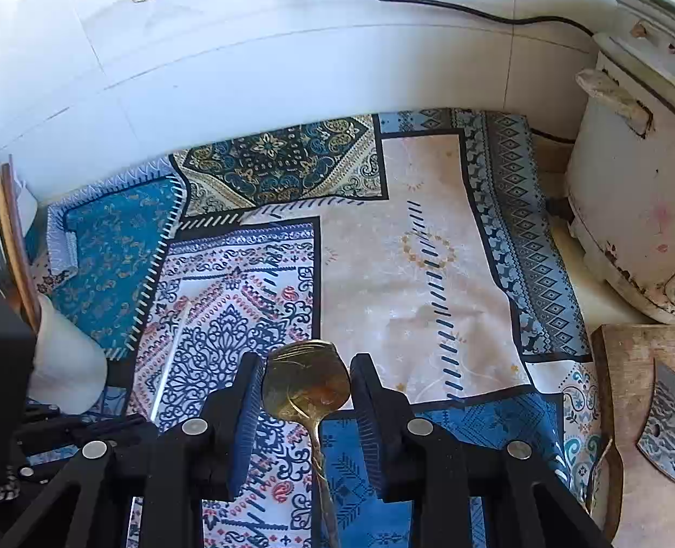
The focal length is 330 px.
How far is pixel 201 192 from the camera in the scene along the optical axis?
1.271 feet

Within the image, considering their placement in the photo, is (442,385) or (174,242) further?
(174,242)

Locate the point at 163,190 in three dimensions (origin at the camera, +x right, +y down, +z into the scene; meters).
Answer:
(-0.226, -0.112, 0.388)

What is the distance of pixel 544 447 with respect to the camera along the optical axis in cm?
17.8

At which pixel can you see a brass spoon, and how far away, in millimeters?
(307,379), 116 millimeters

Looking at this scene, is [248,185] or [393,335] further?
[248,185]

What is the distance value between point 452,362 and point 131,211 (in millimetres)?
428

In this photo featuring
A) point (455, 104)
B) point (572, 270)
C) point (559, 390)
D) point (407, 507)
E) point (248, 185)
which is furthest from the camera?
point (248, 185)

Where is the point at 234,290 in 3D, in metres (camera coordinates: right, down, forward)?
(-0.094, 0.015, 0.295)

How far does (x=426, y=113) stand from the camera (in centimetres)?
32.7

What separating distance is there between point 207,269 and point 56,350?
16.7 centimetres

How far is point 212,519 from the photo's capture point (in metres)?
0.181

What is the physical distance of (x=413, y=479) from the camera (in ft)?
0.214

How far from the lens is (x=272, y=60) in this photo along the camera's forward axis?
0.920ft

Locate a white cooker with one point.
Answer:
(653, 195)

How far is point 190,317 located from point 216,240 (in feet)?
0.304

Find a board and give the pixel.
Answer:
(637,357)

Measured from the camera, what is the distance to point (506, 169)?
30.6 centimetres

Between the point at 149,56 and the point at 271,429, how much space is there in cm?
37.5

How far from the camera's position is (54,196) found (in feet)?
1.255
